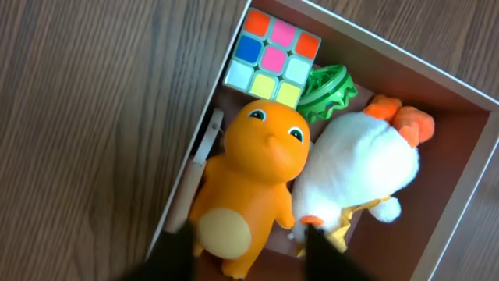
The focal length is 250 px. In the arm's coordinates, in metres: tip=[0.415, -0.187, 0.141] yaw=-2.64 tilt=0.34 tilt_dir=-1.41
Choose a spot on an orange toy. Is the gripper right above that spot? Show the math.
Orange toy: at (243, 200)
Where the gripper would land: (234, 174)
Error right in the image ≈ 0.006 m
Error up in the image ≈ -0.017 m
Image right, in the arm's axes = (cos(yaw), sin(yaw)) = (cos(-2.64), sin(-2.64)) = (-0.877, -0.481)
Image up, in the arm's axes = (-sin(yaw), cos(yaw)) = (0.481, -0.877)
Move = error right × image right + error up × image up = 0.006 × (-0.877, -0.481) + (-0.017) × (0.481, -0.877) = (-0.013, 0.012) m
Target = tip + move = (0.415, -0.187) + (-0.013, 0.012) = (0.402, -0.175) m
Length of the move = √((-0.013)² + 0.012²) = 0.018 m
Lined up (within 0.02 m)? 0.018 < 0.02, so yes
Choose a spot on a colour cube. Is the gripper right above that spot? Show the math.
Colour cube: at (270, 63)
Where the gripper would land: (234, 174)
Error right in the image ≈ 0.027 m
Error up in the image ≈ 0.078 m
Image right, in the arm's axes = (cos(yaw), sin(yaw)) = (cos(-2.64), sin(-2.64)) = (-0.877, -0.481)
Image up, in the arm's axes = (-sin(yaw), cos(yaw)) = (0.481, -0.877)
Move = error right × image right + error up × image up = 0.027 × (-0.877, -0.481) + 0.078 × (0.481, -0.877) = (0.014, -0.081) m
Target = tip + move = (0.415, -0.187) + (0.014, -0.081) = (0.429, -0.268) m
Length of the move = √(0.014² + (-0.081)²) = 0.082 m
Lined up (within 0.02 m)? 0.082 ≥ 0.02, so no
